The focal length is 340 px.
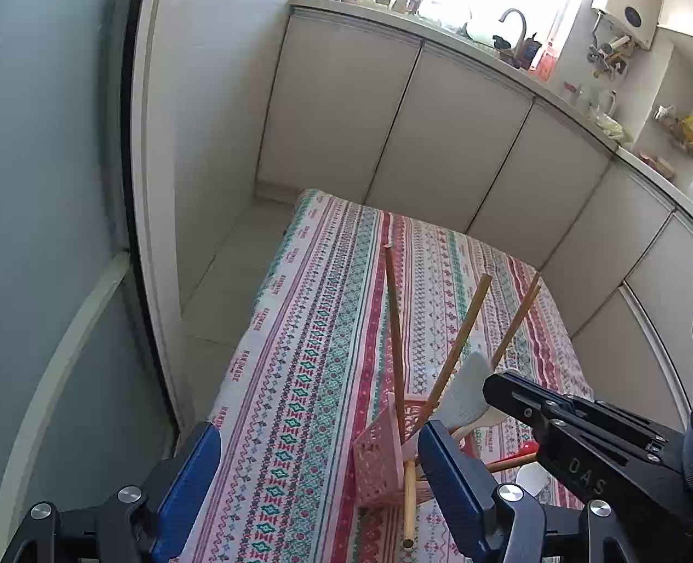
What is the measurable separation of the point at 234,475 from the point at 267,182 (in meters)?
1.10

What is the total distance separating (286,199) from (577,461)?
4.032 feet

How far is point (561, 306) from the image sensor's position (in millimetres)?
1123

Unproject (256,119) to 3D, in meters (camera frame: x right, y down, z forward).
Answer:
(-0.261, -0.508, 0.925)

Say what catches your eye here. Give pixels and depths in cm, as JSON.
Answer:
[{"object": "pink plastic lattice basket", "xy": [382, 465], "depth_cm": 23.3}]

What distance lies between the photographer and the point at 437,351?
452 mm

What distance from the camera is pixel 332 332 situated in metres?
0.42

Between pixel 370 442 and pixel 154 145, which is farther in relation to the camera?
pixel 370 442

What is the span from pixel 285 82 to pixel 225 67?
0.44 meters

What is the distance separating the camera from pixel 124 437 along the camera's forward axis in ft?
0.93

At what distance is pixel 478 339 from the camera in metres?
0.50

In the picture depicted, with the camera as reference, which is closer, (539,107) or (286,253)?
(286,253)

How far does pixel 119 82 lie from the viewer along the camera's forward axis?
0.497 feet

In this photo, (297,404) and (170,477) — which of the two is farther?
(297,404)

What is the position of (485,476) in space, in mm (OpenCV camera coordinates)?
(41, 54, 79)

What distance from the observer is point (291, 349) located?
37.1 centimetres

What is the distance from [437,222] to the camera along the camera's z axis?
1.23 metres

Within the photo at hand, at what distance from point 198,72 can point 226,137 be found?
10.65 inches
